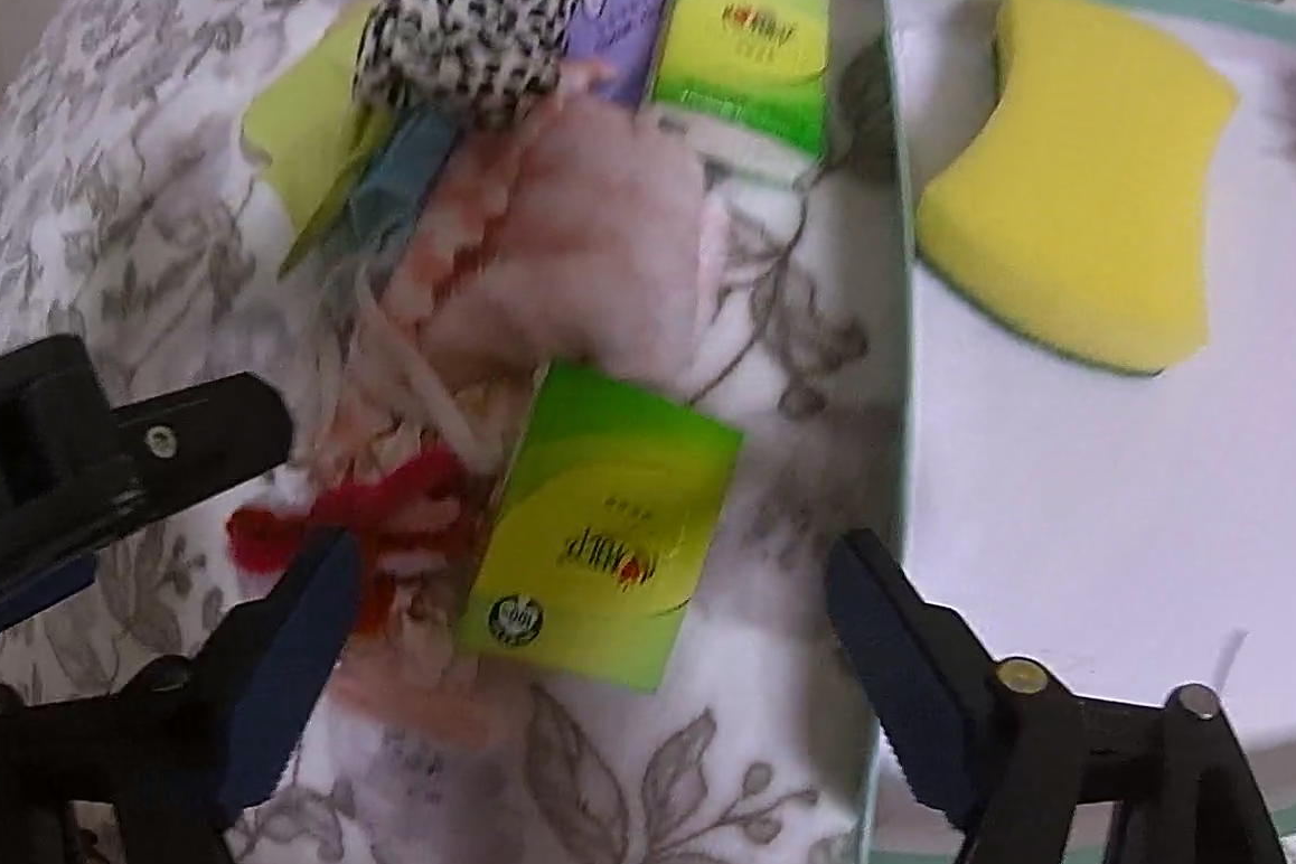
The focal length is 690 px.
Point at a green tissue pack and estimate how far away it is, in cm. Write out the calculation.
Location: (616, 487)
Opposite edges: (556, 668), (647, 392)
Apparent size = sqrt((647 - 556)^2 + (668 - 392)^2) = 291 px
Physical size ≈ 6.1 cm
Distance = focal length * physical size / apparent size = 690 * 6.1 / 291 = 14.5 cm
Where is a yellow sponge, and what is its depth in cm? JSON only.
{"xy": [1069, 215], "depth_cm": 12.3}
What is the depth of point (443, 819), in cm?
15.2
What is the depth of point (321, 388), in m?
0.211
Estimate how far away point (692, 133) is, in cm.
17.2
